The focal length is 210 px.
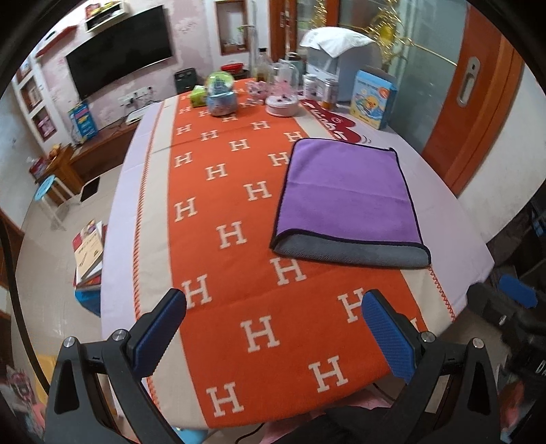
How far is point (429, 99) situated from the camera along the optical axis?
18.47 inches

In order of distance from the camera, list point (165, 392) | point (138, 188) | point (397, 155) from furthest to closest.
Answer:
point (397, 155), point (138, 188), point (165, 392)

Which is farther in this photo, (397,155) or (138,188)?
(397,155)

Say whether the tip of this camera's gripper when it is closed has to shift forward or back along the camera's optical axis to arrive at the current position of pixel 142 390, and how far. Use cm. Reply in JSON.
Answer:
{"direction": "back", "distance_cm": 8.8}

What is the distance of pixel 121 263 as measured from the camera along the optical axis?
0.336 meters

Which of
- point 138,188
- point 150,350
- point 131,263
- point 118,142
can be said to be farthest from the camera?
point 118,142

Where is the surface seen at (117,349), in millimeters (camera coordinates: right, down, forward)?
(-60, 46, 55)

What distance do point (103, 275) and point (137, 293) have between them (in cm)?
10.9

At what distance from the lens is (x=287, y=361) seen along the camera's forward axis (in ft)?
0.832

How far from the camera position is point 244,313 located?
29.4cm

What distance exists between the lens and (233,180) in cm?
44.1

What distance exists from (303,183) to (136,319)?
0.412m

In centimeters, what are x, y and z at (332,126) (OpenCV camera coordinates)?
(18.4, -31.9, 56.4)

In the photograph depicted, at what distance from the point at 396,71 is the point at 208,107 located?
771mm

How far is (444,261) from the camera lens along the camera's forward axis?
0.321m

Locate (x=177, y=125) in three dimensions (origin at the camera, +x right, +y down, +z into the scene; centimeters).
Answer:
(-32.3, -36.6, 60.5)

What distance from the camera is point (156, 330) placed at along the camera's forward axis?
76mm

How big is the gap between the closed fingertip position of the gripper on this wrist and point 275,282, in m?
0.194

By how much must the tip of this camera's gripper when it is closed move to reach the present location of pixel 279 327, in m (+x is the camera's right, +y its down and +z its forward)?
(0.011, 0.103, 0.151)

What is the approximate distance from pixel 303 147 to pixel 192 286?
0.399 m

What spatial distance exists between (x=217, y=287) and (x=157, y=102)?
230.4 cm

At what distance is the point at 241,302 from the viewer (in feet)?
0.994

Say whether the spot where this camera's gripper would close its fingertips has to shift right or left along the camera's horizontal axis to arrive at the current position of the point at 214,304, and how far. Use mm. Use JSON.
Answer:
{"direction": "left", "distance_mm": 88}

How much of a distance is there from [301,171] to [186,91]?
1852 mm

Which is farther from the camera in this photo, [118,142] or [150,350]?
[118,142]

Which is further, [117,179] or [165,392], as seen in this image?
[117,179]

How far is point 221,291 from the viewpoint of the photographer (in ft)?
1.023
